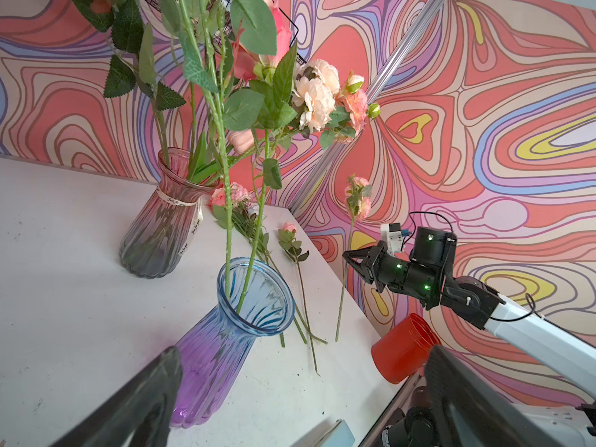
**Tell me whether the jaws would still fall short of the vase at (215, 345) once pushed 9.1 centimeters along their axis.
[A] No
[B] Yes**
B

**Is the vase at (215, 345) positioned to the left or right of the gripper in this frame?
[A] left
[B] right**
A

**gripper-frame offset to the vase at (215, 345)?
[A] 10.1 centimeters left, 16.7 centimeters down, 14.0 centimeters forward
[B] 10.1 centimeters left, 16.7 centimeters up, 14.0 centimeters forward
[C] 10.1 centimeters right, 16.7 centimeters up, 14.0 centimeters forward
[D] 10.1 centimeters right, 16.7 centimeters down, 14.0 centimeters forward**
A

